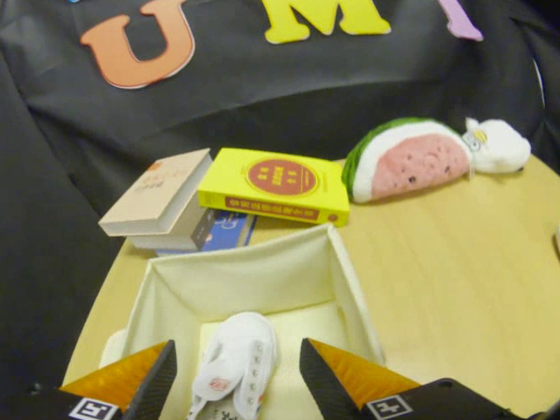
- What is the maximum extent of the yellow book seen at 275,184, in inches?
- About 10.4 inches, I think.
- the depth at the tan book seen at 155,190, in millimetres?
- Looks like 510 millimetres.
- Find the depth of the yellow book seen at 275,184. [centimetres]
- That's 46.7 centimetres.
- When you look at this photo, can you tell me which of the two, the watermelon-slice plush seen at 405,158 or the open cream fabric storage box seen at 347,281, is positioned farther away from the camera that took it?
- My answer is the watermelon-slice plush.
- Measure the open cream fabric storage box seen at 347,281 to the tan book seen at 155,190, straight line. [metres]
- 0.426 metres or so.
